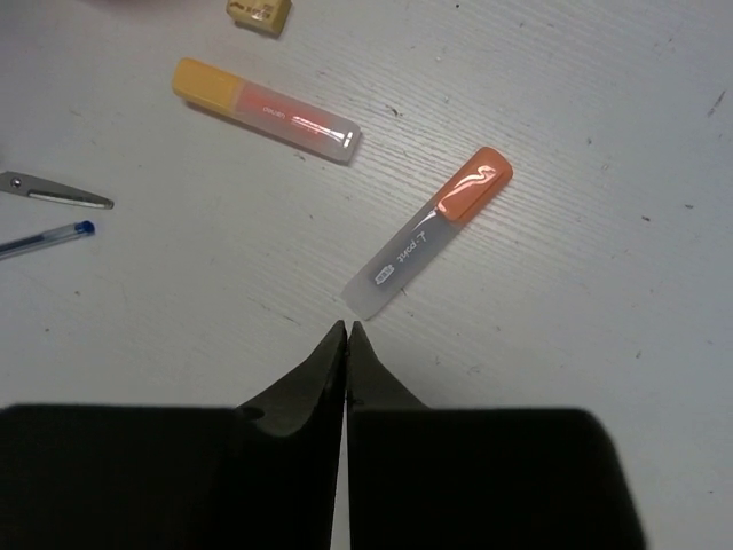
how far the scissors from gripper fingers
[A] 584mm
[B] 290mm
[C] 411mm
[B]
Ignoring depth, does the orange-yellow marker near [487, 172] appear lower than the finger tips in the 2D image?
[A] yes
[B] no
[B]
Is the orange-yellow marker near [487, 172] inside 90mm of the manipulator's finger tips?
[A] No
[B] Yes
[A]
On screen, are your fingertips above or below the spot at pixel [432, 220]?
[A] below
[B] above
[A]
